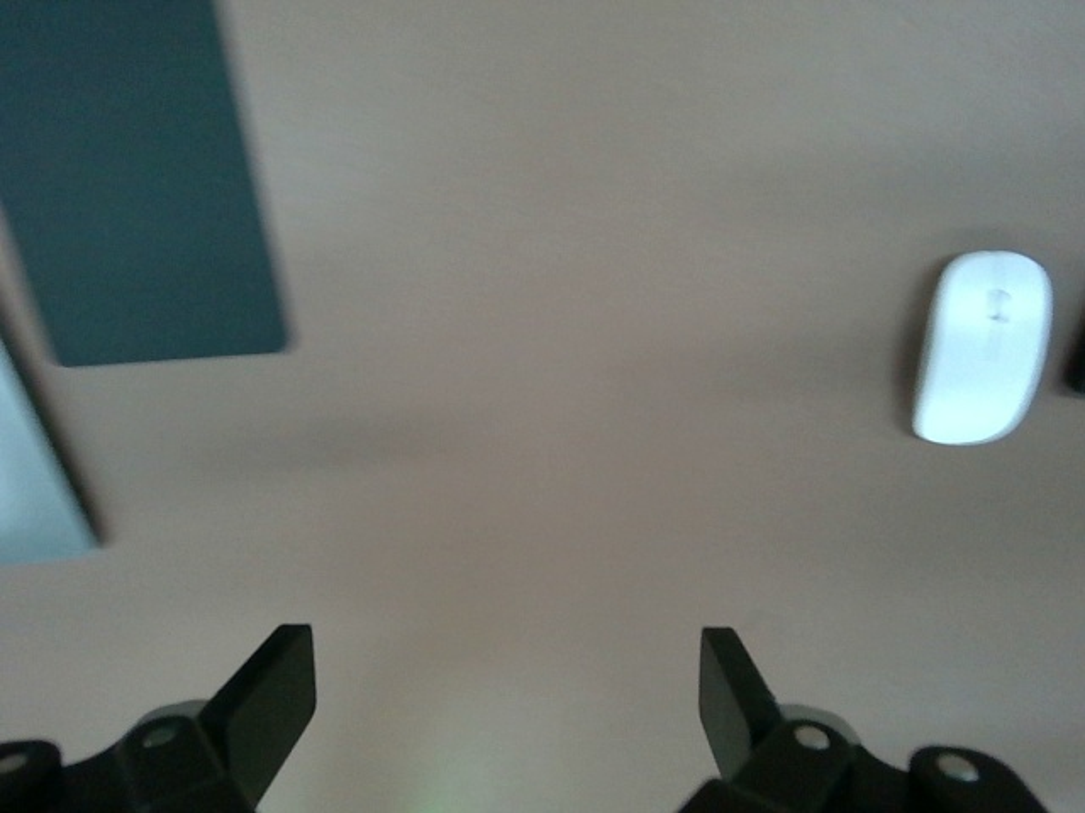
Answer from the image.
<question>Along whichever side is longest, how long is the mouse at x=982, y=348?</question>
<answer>4.3 inches</answer>
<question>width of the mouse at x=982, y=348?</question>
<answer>2.5 inches</answer>
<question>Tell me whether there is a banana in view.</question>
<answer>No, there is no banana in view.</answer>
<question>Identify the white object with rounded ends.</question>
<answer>It is a computer mouse.</answer>
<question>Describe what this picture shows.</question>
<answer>A black two-fingered gripper reaches over a pale surface with a white computer mouse on the right, a dark teal flat rectangle at the upper left, and a light blue-grey object partly in view at the left edge.</answer>
